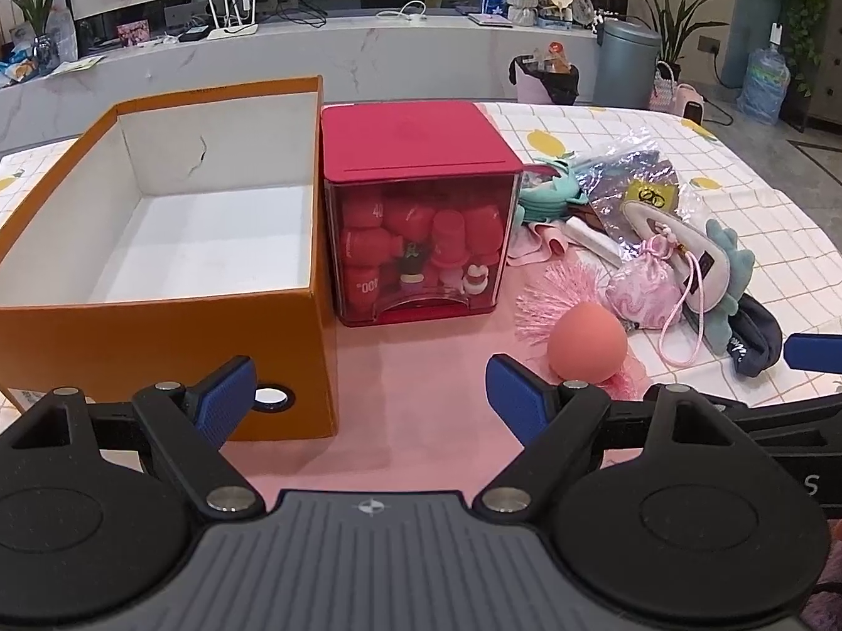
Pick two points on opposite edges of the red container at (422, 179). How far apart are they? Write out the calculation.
Real span ≈ 15.5 cm
Edge pixels: (417, 102), (433, 318)
Span in pixels = √((433 − 417)² + (318 − 102)²) = 217 px
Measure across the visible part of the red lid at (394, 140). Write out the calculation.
Real span ≈ 11.4 cm
Edge pixels: (323, 145), (499, 135)
Span in pixels = √((499 − 323)² + (145 − 135)²) = 176 px
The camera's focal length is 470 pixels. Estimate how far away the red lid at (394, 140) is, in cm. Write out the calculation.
Distance = focal length × real span / span in pixels = 470 × 11.4 / 176 = 30.4 cm
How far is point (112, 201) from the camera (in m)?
0.38
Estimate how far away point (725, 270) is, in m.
0.27
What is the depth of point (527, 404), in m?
0.11
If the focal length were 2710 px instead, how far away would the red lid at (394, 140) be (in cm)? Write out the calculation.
Distance = focal length × real span / span in pixels = 2710 × 11.4 / 176 = 175.5 cm
